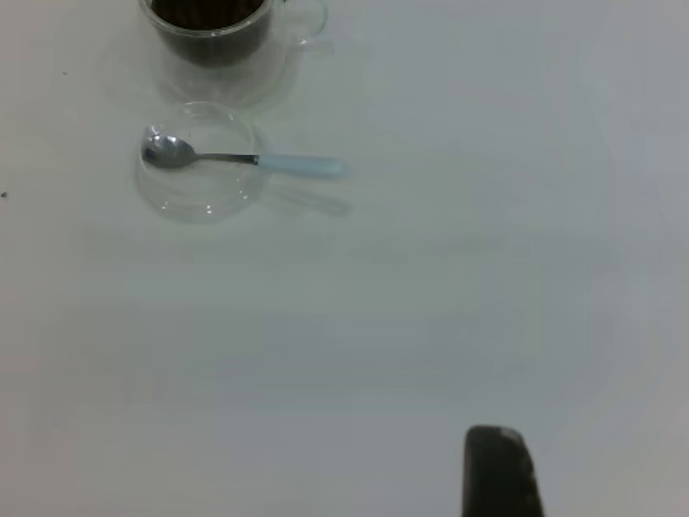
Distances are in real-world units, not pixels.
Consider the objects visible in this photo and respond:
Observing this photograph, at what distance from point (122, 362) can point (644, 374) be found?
0.965 feet

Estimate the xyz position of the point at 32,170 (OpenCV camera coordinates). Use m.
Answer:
(-0.201, -0.057, 0.572)

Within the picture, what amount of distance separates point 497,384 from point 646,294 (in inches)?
4.25

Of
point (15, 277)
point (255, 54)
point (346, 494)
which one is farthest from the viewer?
point (255, 54)

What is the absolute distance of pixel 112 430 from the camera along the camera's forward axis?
0.483 metres

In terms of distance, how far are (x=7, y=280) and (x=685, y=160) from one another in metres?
0.429

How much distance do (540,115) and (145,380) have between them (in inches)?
12.09

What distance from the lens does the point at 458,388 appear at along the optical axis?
492mm

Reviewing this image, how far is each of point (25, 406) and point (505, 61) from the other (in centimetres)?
38.2

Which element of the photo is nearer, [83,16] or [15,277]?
[15,277]

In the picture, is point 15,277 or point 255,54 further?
point 255,54

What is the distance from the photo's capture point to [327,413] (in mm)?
486

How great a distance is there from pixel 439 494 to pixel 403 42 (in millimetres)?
320

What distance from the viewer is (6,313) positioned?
0.520 m

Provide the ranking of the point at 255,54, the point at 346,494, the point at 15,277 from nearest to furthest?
the point at 346,494 < the point at 15,277 < the point at 255,54

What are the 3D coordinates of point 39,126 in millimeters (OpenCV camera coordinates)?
(-203, -88, 590)

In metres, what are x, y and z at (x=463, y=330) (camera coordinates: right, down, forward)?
(0.069, 0.042, 0.510)

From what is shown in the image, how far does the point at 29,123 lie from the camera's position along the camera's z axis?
591mm

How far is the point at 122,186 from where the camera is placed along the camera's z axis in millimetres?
565

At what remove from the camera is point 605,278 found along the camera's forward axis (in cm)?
52.6

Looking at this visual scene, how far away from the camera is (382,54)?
61.9 centimetres

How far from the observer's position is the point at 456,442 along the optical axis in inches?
18.76

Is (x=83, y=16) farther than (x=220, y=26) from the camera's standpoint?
Yes
